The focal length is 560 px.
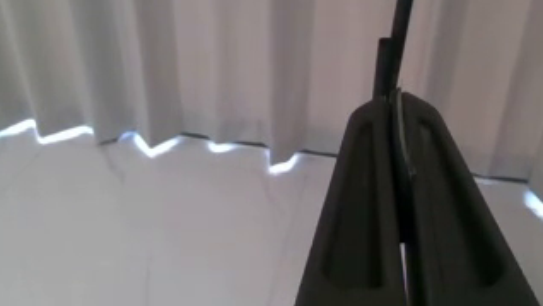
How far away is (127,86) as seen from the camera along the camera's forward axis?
1.754 m

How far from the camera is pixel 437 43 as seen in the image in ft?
4.743

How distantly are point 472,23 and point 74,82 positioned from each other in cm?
117.8

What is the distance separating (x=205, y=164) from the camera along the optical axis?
174.0 cm

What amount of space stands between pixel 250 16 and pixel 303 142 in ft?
1.461

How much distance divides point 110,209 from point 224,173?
33.5 centimetres

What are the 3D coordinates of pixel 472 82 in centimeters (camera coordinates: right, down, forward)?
(57.9, -20.0, 152.9)

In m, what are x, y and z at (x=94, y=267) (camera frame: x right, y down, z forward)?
(-0.420, 0.277, 1.423)

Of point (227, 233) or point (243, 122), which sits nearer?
point (227, 233)

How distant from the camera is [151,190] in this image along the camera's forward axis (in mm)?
1643

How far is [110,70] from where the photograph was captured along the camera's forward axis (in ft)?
5.573

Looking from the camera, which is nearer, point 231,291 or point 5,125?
point 231,291

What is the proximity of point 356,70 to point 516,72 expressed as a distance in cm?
45.1

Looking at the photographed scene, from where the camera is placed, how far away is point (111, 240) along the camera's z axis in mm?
1494

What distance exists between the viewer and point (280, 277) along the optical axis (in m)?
1.390

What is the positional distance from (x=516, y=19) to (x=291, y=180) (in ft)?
2.590

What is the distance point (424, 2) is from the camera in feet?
4.545

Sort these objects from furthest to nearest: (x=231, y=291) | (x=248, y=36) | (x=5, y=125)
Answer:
(x=5, y=125) > (x=248, y=36) > (x=231, y=291)

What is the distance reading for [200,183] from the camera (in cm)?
167.1

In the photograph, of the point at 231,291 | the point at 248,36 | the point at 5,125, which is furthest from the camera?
the point at 5,125

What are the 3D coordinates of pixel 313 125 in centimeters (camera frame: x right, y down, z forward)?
(13.9, -8.6, 174.1)

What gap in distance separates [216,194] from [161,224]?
0.183 metres

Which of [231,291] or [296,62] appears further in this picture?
[296,62]
